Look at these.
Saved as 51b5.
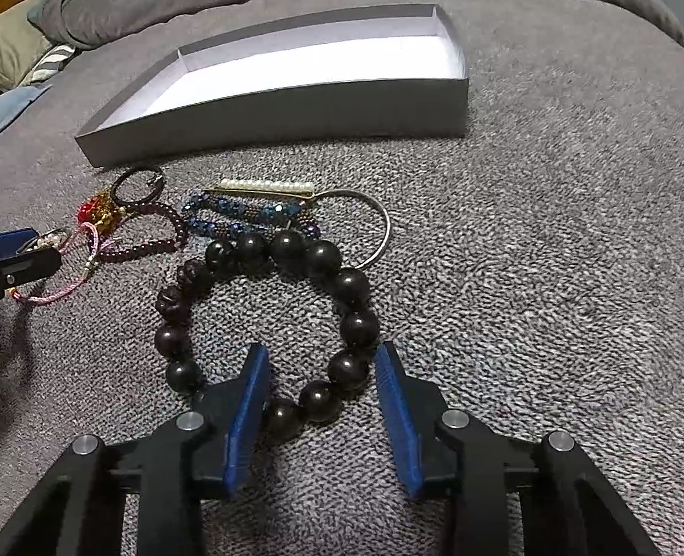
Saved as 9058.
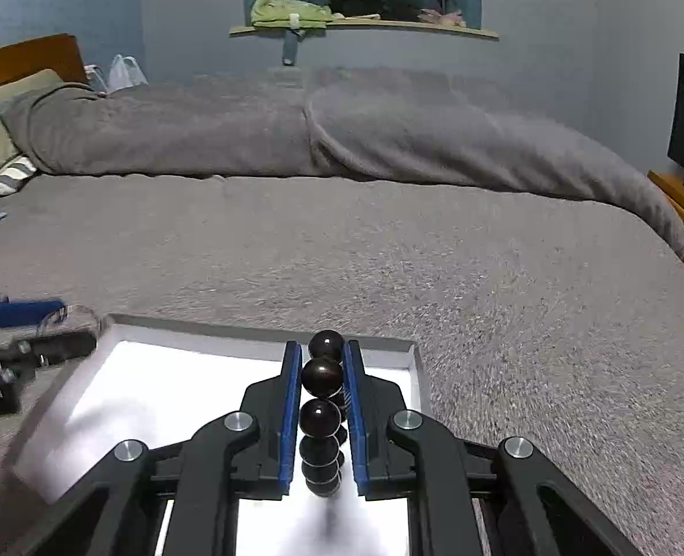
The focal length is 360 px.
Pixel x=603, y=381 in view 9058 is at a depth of 25.1 centimeters.
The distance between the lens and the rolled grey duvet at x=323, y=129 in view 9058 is 61.0 centimeters.
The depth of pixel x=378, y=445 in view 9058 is 7.7 centimeters.
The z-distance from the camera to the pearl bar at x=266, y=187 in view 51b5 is 17.5 centimeters.
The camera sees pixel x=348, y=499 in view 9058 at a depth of 19.9 centimeters.
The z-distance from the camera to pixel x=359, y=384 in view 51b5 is 11.9 centimeters.
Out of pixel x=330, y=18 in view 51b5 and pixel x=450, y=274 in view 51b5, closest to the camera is pixel x=450, y=274 in view 51b5.
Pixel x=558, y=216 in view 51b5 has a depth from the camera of 13.7 centimeters.
